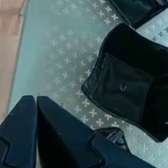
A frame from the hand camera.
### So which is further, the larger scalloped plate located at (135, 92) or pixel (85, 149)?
The larger scalloped plate located at (135, 92)

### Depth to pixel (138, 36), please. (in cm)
30.1 centimeters

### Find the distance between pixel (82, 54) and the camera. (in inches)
12.4 inches

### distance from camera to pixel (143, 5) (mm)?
346 millimeters

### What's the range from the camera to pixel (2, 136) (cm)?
7.1 centimeters

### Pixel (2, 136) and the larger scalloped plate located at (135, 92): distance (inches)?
10.2 inches

